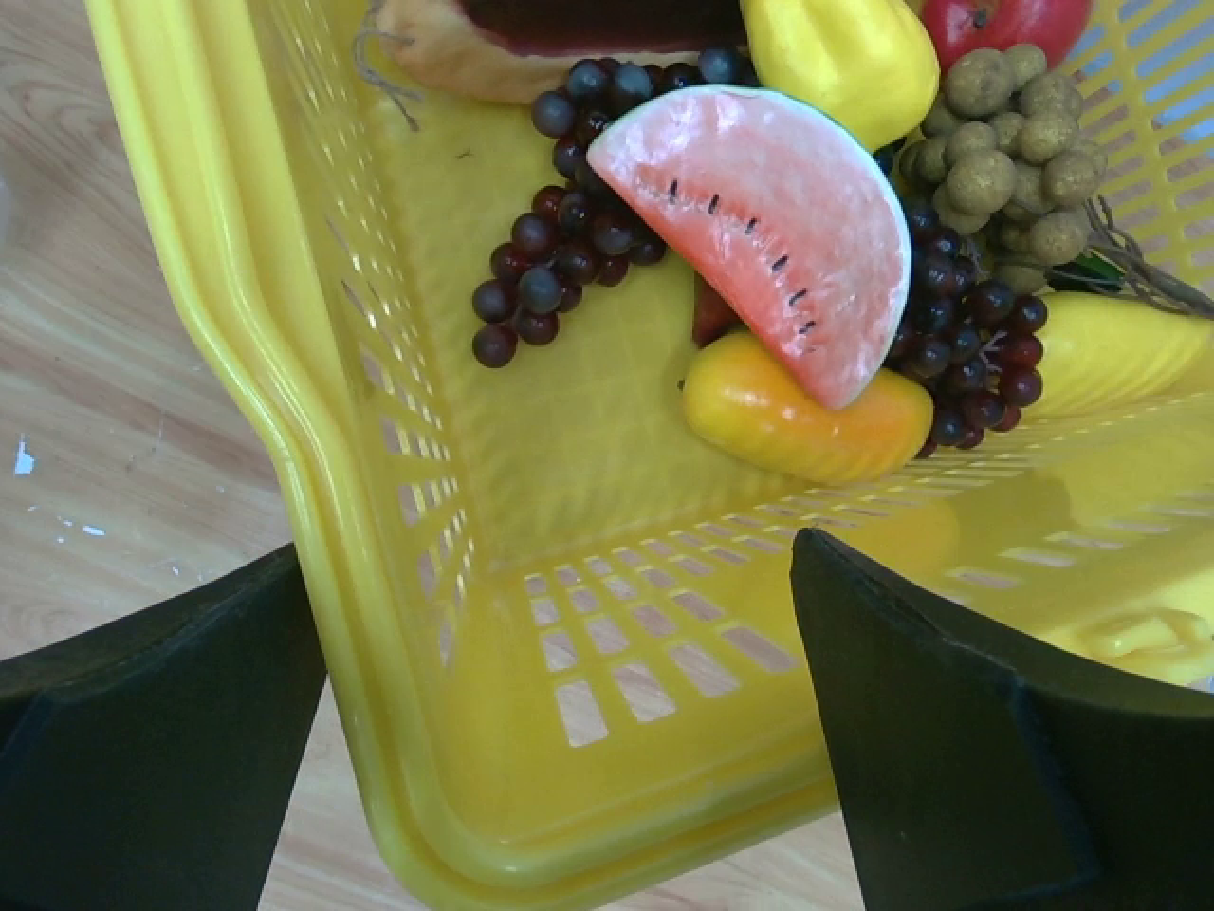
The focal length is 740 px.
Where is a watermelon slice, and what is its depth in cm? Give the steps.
Pixel: (748, 179)
Opposite edges: (668, 96), (894, 332)
Apparent span = √((894 − 668)² + (332 − 96)²) = 327 px
Actual span ≈ 13.1 cm
Depth = focal length × actual span ÷ apparent span = 740 × 13.1 ÷ 327 = 29.6 cm
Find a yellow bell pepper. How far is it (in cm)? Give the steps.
Pixel: (858, 57)
Opposite edges: (759, 75), (938, 75)
Apparent span = 938 − 759 = 179 px
Actual span ≈ 7.5 cm
Depth = focal length × actual span ÷ apparent span = 740 × 7.5 ÷ 179 = 31.0 cm
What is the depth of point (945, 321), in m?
0.330
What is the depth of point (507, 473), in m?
0.352
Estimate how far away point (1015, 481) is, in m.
0.294
